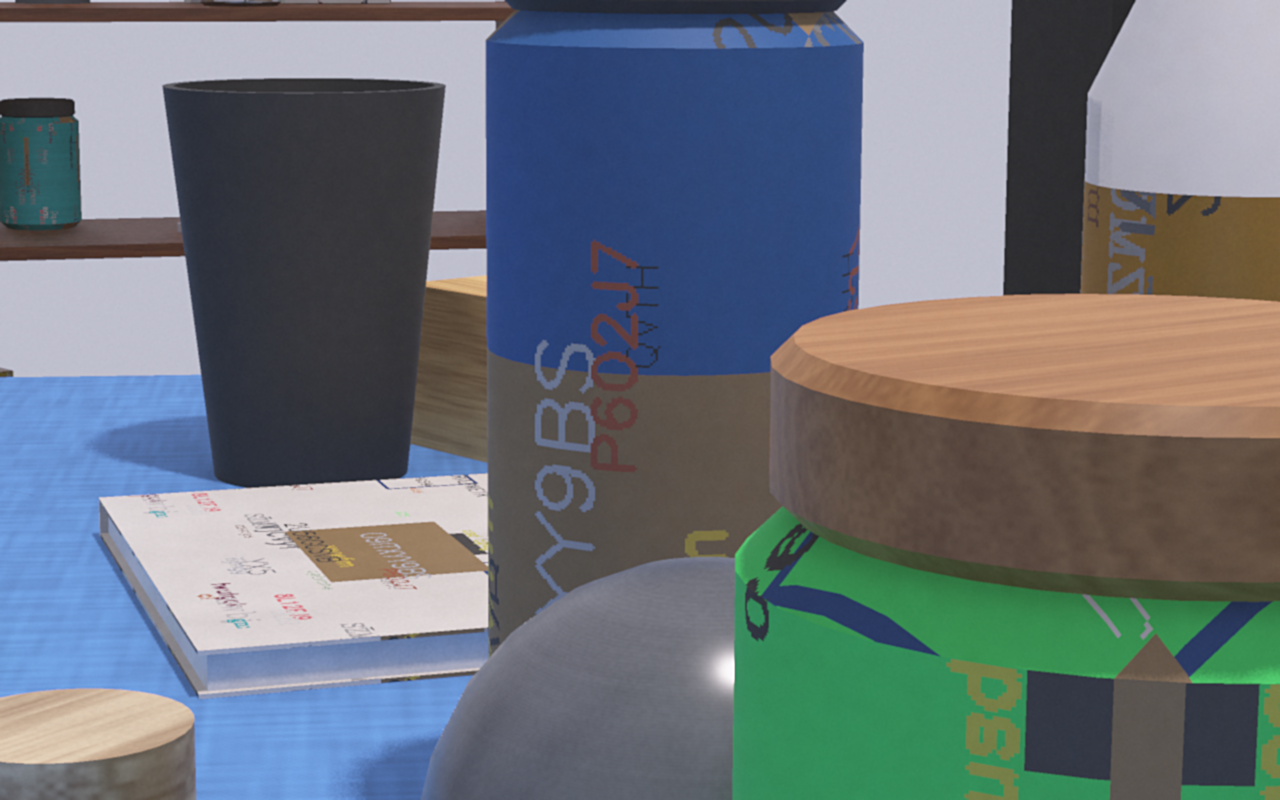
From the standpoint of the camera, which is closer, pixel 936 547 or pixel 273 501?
pixel 936 547

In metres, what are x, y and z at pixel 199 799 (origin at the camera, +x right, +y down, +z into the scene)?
(-0.077, 0.070, 0.456)

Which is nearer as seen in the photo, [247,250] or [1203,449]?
[1203,449]

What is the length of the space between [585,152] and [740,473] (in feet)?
0.18

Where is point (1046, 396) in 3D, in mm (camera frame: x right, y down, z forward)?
(31, 0, 199)

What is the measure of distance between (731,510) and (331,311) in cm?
30.6

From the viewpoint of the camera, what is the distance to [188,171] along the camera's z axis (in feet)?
2.30

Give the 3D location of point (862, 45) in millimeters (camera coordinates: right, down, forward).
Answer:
(36, -57, 421)

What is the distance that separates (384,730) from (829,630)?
29.8 cm

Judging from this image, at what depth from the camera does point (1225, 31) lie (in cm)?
48.9

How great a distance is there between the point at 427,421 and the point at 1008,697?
22.80 inches

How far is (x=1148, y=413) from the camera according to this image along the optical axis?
196mm

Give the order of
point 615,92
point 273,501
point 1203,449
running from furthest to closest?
point 273,501, point 615,92, point 1203,449

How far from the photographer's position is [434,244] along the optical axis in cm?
240.0

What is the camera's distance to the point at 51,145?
241.8cm

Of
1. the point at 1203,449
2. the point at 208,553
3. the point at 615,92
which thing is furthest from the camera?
the point at 208,553

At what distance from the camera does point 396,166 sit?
698mm

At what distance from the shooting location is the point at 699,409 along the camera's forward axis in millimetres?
406

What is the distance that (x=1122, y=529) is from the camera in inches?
7.73

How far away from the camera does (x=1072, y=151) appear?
12.485 ft

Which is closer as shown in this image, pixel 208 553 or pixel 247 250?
pixel 208 553

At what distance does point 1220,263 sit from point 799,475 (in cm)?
29.0
